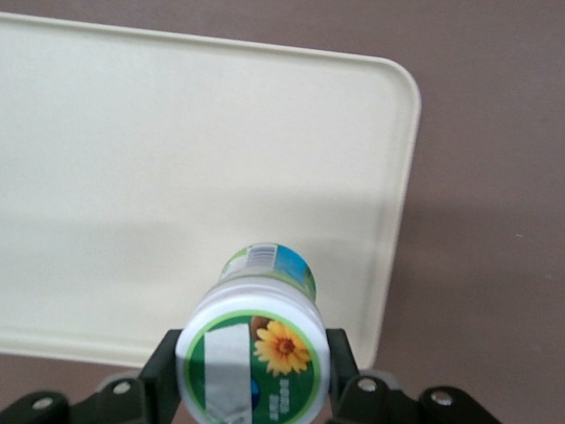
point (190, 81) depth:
299 mm.
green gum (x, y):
(253, 360)
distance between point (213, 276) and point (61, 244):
127 mm.
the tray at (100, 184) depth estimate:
317 mm.
